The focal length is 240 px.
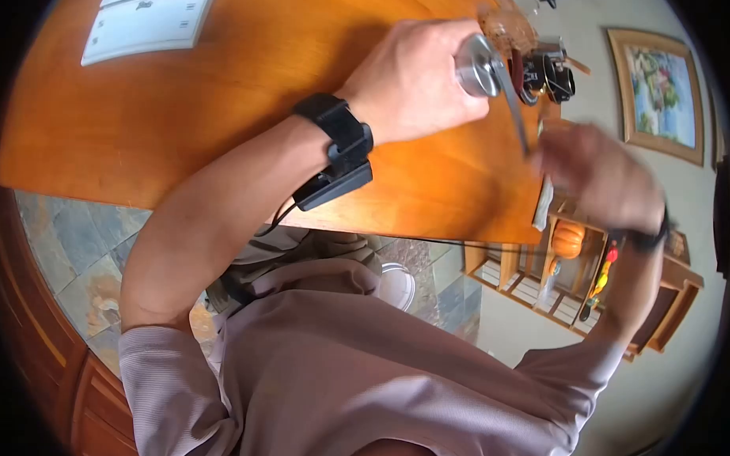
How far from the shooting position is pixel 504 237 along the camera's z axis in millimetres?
445

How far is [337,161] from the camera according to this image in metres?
0.150

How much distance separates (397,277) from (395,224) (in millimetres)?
813

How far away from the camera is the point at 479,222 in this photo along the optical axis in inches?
14.98

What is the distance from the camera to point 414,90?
136mm

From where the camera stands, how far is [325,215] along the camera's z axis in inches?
9.40

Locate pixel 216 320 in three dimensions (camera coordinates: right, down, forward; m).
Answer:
(-0.235, 0.150, 0.315)

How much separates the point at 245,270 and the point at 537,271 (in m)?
1.693

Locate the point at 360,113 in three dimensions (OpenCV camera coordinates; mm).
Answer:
(-2, -73, 144)

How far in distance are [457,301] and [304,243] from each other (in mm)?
1726

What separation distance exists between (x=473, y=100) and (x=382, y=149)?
11.5 cm

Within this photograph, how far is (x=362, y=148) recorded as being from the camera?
15.5 centimetres

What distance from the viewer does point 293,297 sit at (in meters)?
0.326

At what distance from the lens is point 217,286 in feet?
1.034

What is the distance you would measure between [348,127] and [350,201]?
0.112 metres

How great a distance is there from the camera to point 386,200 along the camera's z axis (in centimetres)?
27.0

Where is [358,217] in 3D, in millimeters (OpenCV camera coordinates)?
(-7, -11, 259)
